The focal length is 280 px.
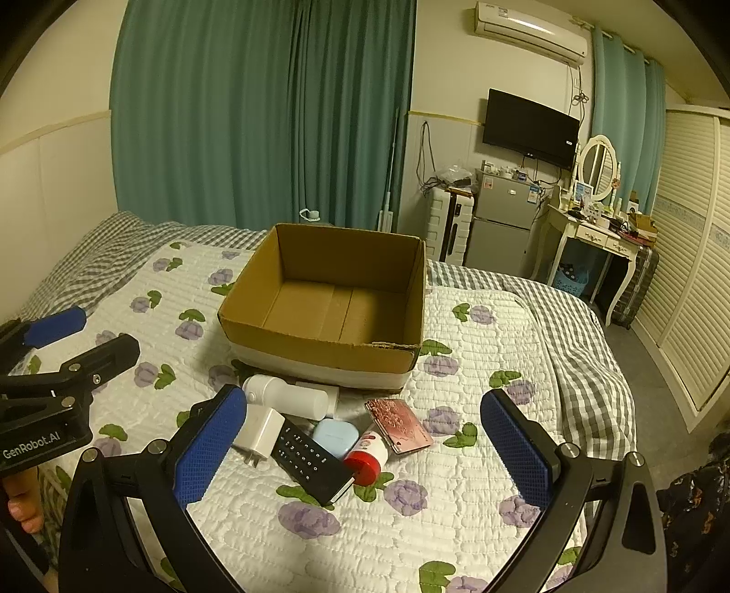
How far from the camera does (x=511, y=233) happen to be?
5.302ft

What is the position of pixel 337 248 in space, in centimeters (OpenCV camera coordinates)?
(-4.0, -8.5, 40.7)

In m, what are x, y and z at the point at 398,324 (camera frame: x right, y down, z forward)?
(0.050, 0.026, 0.417)

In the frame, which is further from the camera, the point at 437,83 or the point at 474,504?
the point at 437,83

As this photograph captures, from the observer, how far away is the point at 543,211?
1.715m

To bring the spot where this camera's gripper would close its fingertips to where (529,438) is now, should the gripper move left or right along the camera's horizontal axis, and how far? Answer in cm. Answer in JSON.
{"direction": "right", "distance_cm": 4.9}

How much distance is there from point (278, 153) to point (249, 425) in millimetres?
2142

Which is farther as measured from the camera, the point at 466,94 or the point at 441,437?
the point at 466,94

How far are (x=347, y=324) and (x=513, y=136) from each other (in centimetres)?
196.2

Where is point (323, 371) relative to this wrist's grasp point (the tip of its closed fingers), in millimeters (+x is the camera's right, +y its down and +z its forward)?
(-46, 35, 170)

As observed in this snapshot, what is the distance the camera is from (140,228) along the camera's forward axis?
0.712 m

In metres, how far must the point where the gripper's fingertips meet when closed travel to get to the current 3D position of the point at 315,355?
0.159

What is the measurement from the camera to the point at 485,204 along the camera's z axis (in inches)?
61.26

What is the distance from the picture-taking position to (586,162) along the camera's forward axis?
1380 millimetres

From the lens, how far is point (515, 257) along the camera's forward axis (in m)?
1.700

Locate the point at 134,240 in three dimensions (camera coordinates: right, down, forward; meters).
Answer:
(-0.691, -0.199, 0.617)

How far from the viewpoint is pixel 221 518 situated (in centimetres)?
15.0

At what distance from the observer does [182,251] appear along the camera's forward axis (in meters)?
0.509

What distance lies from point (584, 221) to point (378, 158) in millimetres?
1577

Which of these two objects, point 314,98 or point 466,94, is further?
point 314,98

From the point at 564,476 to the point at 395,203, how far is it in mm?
2243

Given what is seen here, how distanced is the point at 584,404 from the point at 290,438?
13.69 inches

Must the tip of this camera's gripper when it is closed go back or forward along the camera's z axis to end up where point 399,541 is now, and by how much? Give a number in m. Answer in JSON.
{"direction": "forward", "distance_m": 0.041}

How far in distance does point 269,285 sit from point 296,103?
6.989 feet

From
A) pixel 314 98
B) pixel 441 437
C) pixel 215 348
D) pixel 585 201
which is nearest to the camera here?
pixel 441 437

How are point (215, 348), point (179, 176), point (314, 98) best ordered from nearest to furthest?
point (215, 348) → point (179, 176) → point (314, 98)

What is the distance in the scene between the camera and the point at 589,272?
1.759 m
